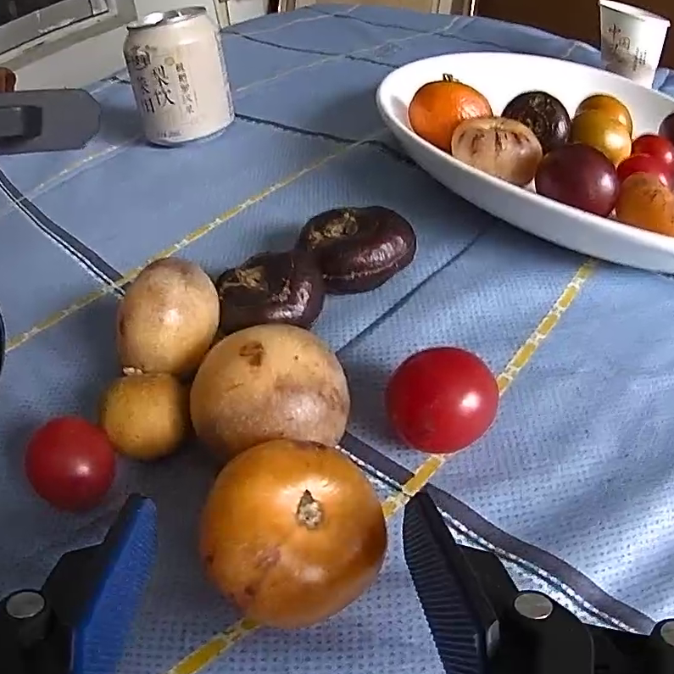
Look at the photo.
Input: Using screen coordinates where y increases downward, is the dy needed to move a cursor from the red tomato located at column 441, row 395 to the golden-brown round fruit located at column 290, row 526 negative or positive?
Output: positive
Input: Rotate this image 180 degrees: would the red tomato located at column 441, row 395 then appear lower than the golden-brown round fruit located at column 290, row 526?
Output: yes
